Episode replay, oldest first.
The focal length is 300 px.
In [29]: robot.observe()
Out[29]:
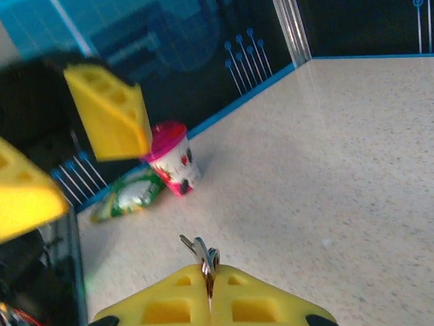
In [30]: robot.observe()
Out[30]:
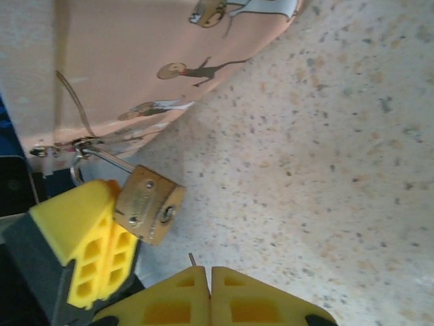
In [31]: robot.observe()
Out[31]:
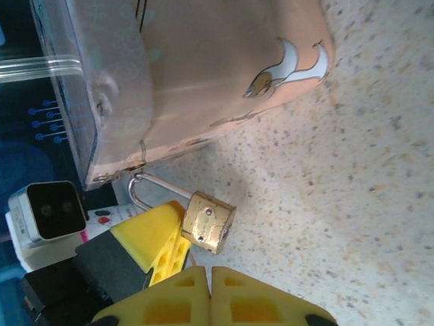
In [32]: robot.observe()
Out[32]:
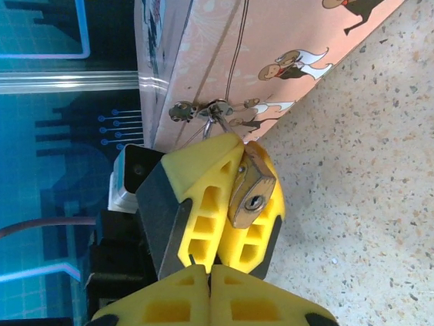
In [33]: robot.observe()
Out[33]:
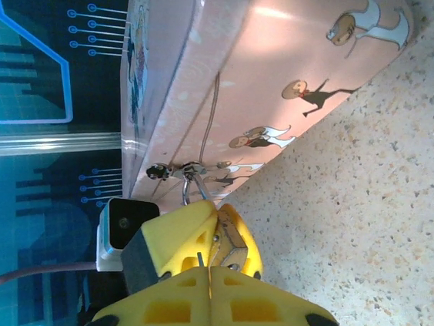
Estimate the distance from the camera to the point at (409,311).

Approximately 14.4 centimetres

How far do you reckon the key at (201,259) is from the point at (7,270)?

Approximately 76.7 centimetres

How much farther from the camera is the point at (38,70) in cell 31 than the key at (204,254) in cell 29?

70.2 centimetres

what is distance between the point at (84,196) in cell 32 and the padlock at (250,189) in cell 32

Approximately 72.1 centimetres

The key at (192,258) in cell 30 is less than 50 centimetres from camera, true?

Yes

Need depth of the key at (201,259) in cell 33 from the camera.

Approximately 13.9 centimetres

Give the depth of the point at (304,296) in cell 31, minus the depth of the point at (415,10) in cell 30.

8.6 centimetres

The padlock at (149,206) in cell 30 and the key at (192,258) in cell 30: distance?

Approximately 12.1 centimetres

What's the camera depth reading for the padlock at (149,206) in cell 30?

Approximately 13.0 centimetres

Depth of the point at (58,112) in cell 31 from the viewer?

Approximately 80.0 centimetres

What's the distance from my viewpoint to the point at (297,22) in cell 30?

Approximately 10.6 centimetres

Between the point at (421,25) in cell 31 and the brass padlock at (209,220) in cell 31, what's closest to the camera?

The point at (421,25) in cell 31

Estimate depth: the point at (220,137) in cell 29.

Approximately 65.9 centimetres

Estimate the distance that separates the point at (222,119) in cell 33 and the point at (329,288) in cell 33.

Approximately 12.9 centimetres

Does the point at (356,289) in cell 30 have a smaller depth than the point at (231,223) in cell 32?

Yes

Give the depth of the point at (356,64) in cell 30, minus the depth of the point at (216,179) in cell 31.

-12.9 centimetres

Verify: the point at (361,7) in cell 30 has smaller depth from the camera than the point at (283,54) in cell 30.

Yes

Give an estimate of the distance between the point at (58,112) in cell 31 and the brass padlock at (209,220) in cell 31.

Approximately 78.3 centimetres

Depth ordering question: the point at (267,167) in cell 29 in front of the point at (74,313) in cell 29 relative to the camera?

No

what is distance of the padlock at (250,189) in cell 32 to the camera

Approximately 12.4 centimetres

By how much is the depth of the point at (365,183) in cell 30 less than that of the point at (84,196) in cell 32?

65.1 centimetres

